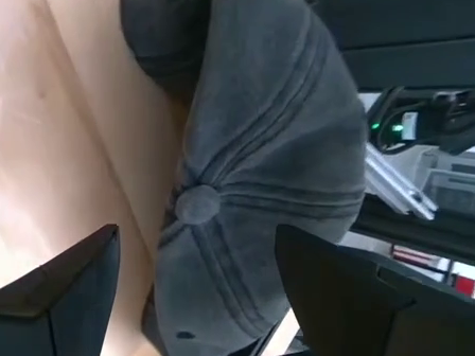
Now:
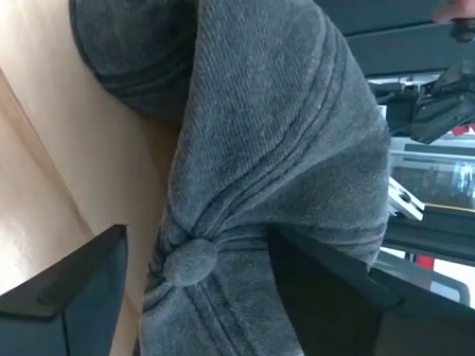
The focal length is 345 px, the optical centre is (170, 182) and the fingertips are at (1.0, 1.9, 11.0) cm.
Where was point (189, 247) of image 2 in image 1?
[196, 190]
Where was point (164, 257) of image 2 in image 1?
[176, 197]
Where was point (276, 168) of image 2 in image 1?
[268, 130]
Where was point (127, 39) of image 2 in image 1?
[162, 29]
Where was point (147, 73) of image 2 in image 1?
[174, 57]
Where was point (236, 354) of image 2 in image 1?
[232, 292]
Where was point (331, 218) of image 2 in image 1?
[316, 183]
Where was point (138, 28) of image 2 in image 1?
[170, 20]
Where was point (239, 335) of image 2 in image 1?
[235, 277]
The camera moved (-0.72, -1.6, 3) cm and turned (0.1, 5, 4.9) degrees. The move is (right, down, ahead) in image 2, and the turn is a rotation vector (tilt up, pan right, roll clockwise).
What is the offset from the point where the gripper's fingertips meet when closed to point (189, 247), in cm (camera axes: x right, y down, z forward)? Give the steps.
Match in image 1: (196, 190)
Lens distortion: small
Without the rotation = (196, 190) rotated by (-0.1, -5, -4.9) degrees = (166, 190)
Shift in y = 190 - 247 = -57 px
Pixels from centre = 190 - 182 = 8 px
Depth = (focal length · move down - pixels from centre · move ahead) / shift = (345 · (-1.6) - 8 · 3) / (-57) = (-552 - 24) / (-57) = -576 / (-57) = 10.1 cm
Right of the camera = (x - centre x) · depth / focal length = (189 - 170) · 10.1 / 345 = 0.6 cm
Down from the camera = (y - centre y) · depth / focal length = (247 - 182) · 10.1 / 345 = 1.9 cm
From the fingertips = (right, down, depth) - fingertips = (0.6, 1.9, 10.1) - (1.0, 1.9, 11.0) = (-0.4, 0.0, -0.9) cm
Would the fingertips close on that exact spot? yes
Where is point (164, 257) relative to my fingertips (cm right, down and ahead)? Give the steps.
Match in image 1: (176, 197)
Lens distortion: small
Without the rotation = (176, 197) rotated by (-0.1, -5, -4.9) degrees = (147, 198)
Shift in y = 198 - 257 = -59 px
Pixels from centre = 198 - 182 = 16 px
Depth = (focal length · move down - pixels from centre · move ahead) / shift = (345 · (-1.6) - 16 · 3) / (-59) = (-552 - 48) / (-59) = -600 / (-59) = 10.2 cm
Right of the camera = (x - centre x) · depth / focal length = (164 - 170) · 10.2 / 345 = -0.2 cm
Down from the camera = (y - centre y) · depth / focal length = (257 - 182) · 10.2 / 345 = 2.2 cm
From the fingertips = (right, down, depth) - fingertips = (-0.2, 2.2, 10.2) - (1.0, 1.9, 11.0) = (-1.2, 0.3, -0.8) cm
Would the fingertips close on that exact spot? yes
